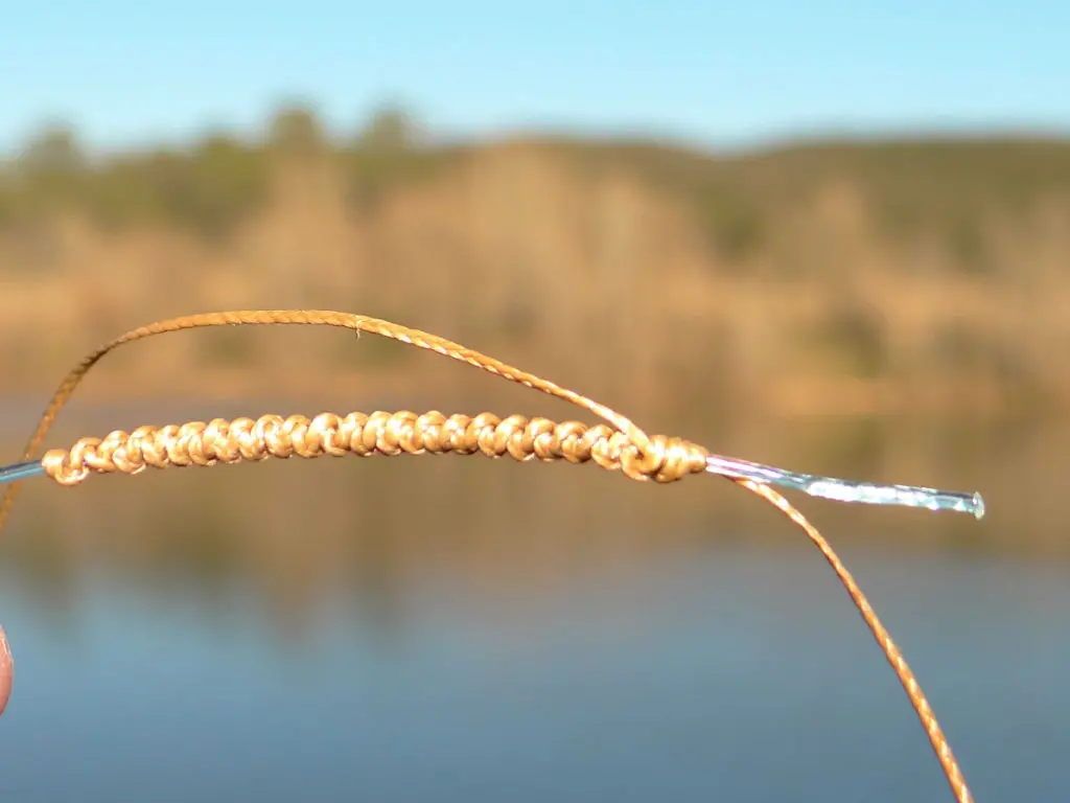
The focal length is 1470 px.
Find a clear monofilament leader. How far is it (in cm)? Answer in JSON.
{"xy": [847, 487], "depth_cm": 5.2}
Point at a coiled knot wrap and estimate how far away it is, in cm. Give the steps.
Position in the image: (379, 442)
Edges: (47, 453), (700, 448)
Size in pixels = sqrt((700 - 47)**2 + (453 - 448)**2) = 653 px
Real size ~ 2.5 cm
Depth = focal length * real size / size in pixels = 1470 * 2.5 / 653 = 5.6 cm
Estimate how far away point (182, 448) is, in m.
0.058
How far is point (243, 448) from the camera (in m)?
0.058
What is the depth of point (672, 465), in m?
0.056
